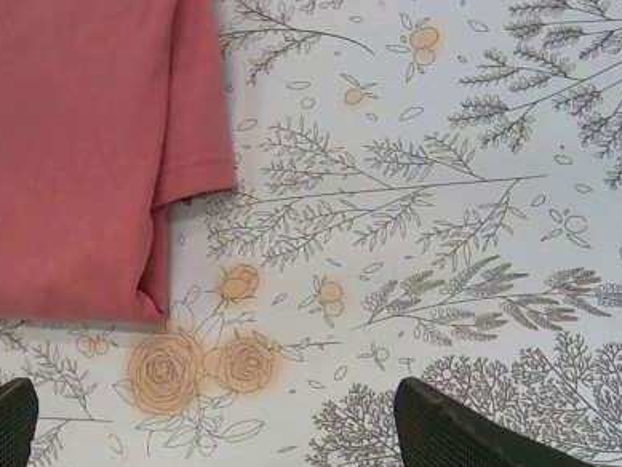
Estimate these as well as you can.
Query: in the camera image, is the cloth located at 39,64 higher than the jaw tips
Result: yes
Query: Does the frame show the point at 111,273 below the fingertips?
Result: no
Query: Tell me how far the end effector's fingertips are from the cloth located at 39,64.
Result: 248 millimeters
